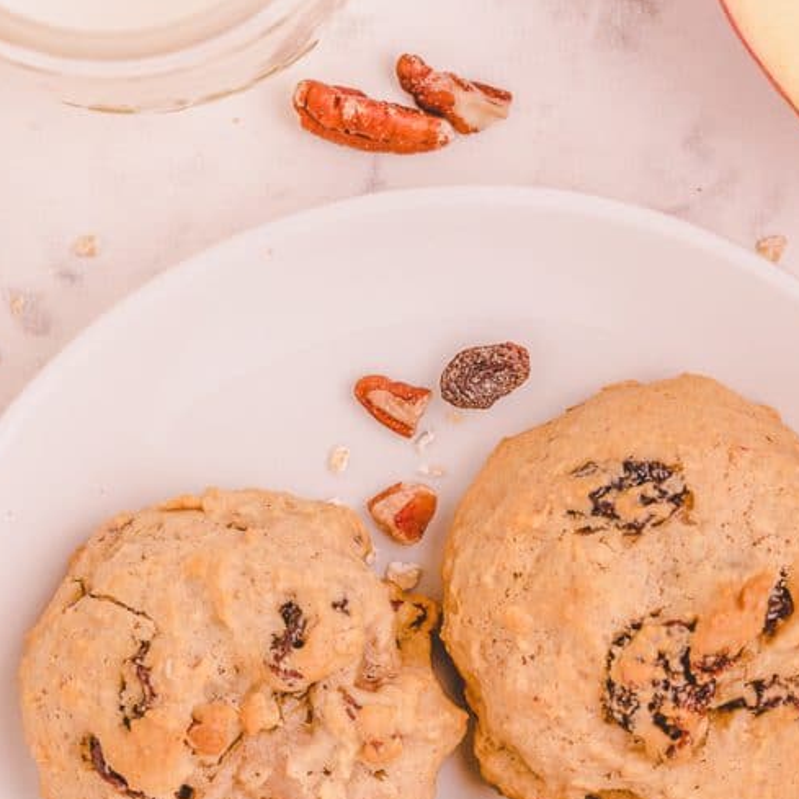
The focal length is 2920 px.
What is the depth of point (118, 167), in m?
0.422
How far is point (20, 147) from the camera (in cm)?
42.3
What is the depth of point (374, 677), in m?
0.401
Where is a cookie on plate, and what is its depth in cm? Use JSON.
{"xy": [662, 610], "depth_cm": 39.2}
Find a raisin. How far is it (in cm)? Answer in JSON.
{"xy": [636, 497], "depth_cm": 39.4}
